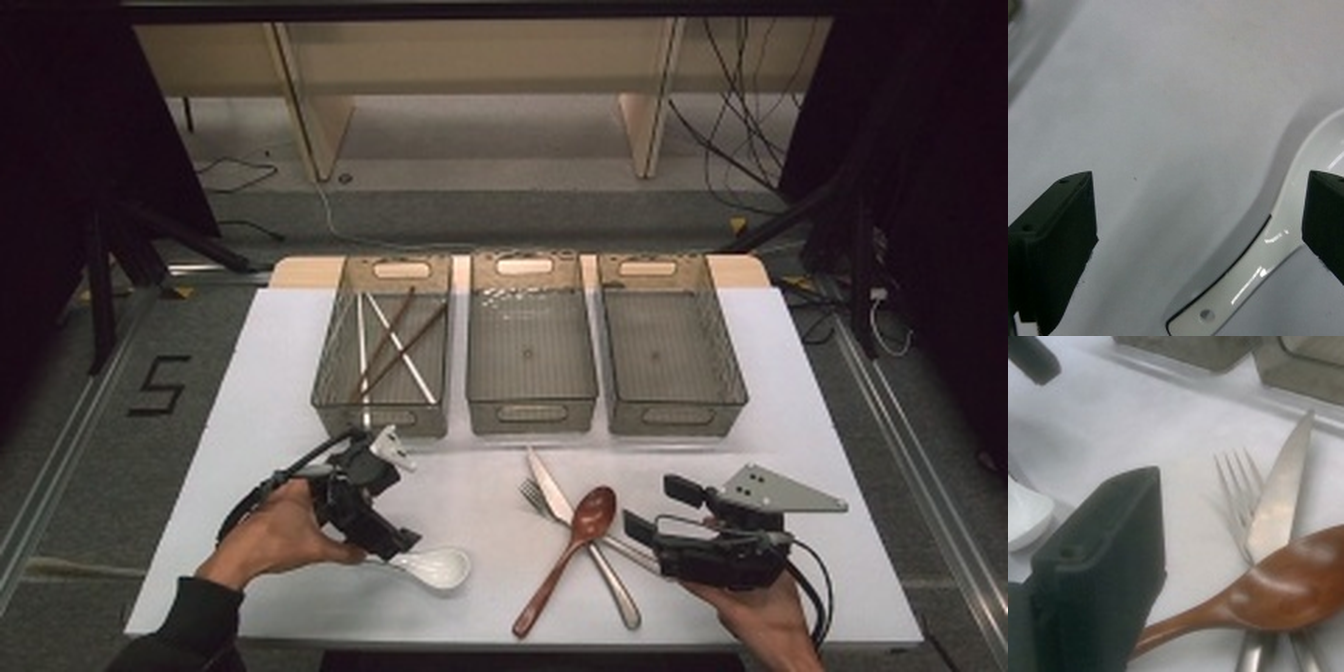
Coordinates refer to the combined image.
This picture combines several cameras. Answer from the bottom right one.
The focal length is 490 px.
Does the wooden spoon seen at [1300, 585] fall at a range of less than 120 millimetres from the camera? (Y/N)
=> N
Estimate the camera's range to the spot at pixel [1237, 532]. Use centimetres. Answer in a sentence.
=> The spot at pixel [1237, 532] has a depth from the camera of 24.7 centimetres.
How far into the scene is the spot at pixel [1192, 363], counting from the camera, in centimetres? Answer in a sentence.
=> In this image, the depth of the spot at pixel [1192, 363] is roughly 37.4 centimetres.
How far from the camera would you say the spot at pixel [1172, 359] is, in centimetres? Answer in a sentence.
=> The spot at pixel [1172, 359] lies at roughly 39.3 centimetres from the camera.
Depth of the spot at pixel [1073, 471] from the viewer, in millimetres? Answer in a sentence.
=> The camera is separated from the spot at pixel [1073, 471] by 330 millimetres.
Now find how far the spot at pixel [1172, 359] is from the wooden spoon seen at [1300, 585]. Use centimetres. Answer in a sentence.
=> The direct distance between the wooden spoon seen at [1300, 585] and the spot at pixel [1172, 359] works out to 26.2 centimetres.
